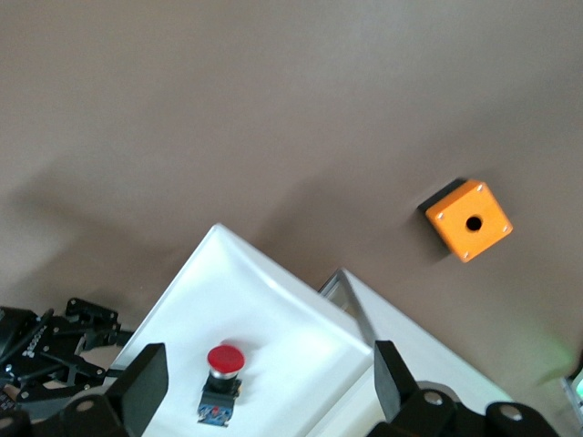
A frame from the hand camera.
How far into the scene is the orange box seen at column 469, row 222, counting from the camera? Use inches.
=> Close to 17.5 in.
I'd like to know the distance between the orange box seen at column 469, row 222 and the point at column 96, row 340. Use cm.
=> The distance is about 48.0 cm.
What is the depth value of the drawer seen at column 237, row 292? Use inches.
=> Close to 14.3 in.
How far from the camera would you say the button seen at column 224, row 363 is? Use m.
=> Roughly 0.348 m from the viewpoint.
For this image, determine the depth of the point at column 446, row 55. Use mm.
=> I'd estimate 448 mm.
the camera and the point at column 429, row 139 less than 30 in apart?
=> Yes.
